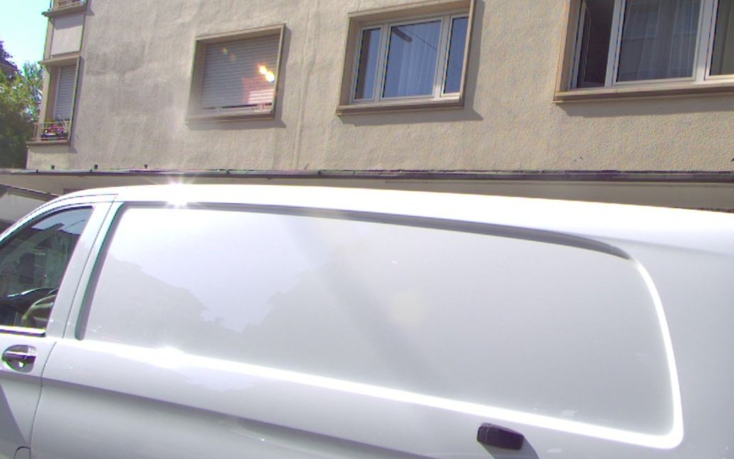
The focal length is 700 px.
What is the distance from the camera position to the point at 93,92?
1568 centimetres

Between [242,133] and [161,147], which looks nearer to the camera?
[242,133]

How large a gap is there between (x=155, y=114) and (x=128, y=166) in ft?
3.75

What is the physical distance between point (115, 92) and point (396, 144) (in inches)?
290

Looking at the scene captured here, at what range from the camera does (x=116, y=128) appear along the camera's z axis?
590 inches

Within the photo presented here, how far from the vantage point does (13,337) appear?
124 inches

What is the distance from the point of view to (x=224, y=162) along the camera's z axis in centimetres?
1266

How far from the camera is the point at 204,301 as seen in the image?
259 centimetres

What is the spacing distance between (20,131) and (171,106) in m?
32.9

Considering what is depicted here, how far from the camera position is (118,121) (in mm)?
14975

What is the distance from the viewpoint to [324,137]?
439 inches

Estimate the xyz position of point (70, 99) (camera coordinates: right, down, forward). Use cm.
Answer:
(-620, -260, 1681)

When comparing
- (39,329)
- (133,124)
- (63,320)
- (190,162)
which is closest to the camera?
(63,320)

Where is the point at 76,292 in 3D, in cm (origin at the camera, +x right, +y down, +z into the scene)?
(-114, 26, 305)

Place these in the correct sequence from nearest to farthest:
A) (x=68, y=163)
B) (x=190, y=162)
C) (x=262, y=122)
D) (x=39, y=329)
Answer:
(x=39, y=329), (x=262, y=122), (x=190, y=162), (x=68, y=163)

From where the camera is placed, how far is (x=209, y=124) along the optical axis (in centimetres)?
1304

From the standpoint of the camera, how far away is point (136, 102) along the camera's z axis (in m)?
14.7

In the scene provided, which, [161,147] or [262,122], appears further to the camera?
[161,147]

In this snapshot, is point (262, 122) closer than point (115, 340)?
No

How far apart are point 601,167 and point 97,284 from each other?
251 inches

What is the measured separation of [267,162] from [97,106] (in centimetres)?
525

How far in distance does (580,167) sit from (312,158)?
4560mm

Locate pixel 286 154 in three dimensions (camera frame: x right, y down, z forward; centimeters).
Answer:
(-122, -111, 1170)
